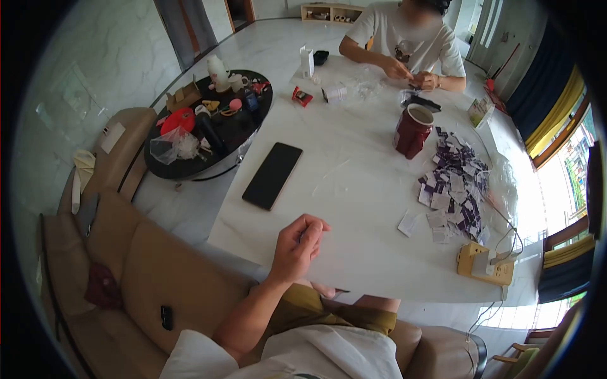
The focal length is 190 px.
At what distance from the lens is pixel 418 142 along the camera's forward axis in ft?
1.211

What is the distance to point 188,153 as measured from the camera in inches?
32.87

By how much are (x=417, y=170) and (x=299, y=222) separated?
12.58 inches

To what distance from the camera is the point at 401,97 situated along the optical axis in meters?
0.467

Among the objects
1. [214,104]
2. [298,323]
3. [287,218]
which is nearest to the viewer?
[287,218]

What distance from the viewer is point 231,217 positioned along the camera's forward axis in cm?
38.8

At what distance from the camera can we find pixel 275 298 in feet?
0.986

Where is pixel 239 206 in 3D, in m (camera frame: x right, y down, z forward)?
(-0.145, 0.035, 0.398)

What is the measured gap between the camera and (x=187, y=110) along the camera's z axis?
41.57 inches

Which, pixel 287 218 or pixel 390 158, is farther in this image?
pixel 390 158

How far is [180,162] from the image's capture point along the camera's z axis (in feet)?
6.971

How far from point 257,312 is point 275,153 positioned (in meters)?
0.342

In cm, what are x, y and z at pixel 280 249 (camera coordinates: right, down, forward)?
(-4.2, 9.6, 30.1)

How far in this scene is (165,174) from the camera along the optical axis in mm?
1921

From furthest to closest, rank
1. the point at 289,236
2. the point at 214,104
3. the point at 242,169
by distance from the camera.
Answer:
the point at 214,104 > the point at 242,169 > the point at 289,236

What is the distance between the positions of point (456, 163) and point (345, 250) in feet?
1.216

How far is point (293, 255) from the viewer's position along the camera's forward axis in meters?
0.280

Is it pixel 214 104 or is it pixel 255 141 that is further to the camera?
pixel 214 104

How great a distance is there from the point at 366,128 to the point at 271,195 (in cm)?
30.6

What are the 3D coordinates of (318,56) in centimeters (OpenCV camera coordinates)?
(4.6, -52.0, 62.7)

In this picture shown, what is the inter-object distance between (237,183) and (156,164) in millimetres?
2164

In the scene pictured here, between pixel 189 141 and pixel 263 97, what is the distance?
502 millimetres
